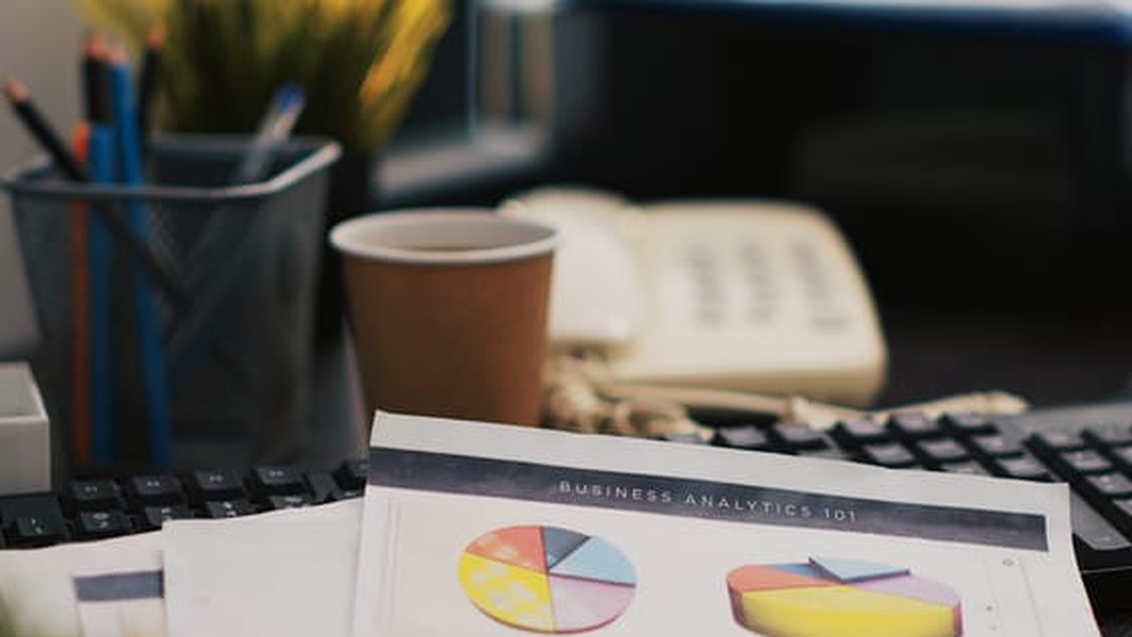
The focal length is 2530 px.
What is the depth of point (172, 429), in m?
0.946
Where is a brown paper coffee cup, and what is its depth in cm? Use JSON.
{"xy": [449, 312], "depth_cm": 88.0}
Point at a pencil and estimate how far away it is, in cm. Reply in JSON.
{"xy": [138, 280], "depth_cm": 91.4}
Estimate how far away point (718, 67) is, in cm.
131.1
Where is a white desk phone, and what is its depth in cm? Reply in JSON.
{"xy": [712, 296], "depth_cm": 110.8}
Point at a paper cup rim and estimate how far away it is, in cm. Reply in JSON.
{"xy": [443, 235], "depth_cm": 93.8}
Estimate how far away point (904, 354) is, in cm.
116.8
